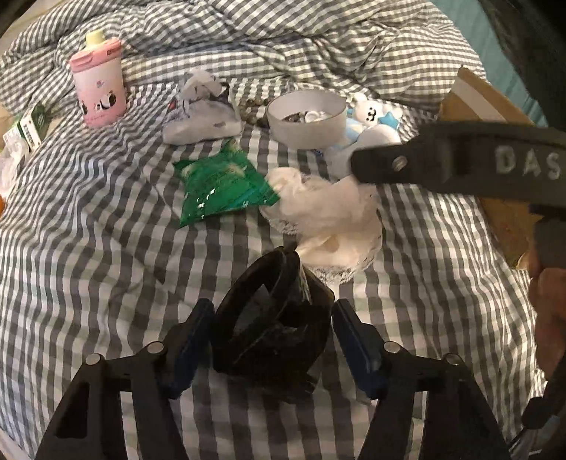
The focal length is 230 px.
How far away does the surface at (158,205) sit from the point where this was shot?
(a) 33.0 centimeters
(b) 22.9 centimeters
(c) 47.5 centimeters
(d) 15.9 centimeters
d
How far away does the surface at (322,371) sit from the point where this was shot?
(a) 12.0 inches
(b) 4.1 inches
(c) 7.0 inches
b
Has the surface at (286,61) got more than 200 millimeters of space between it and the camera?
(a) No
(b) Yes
b
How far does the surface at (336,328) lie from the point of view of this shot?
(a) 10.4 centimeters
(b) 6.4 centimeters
a
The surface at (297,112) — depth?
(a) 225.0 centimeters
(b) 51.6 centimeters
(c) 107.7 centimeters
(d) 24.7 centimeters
d
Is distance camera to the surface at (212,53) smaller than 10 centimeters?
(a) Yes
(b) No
b
